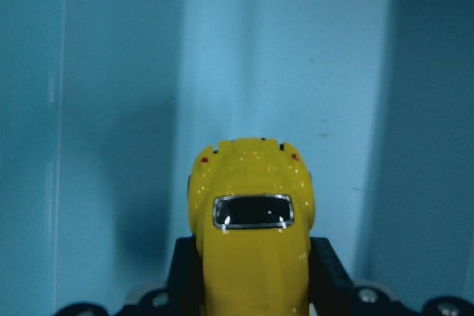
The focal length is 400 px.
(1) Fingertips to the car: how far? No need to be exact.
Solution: About 4 centimeters
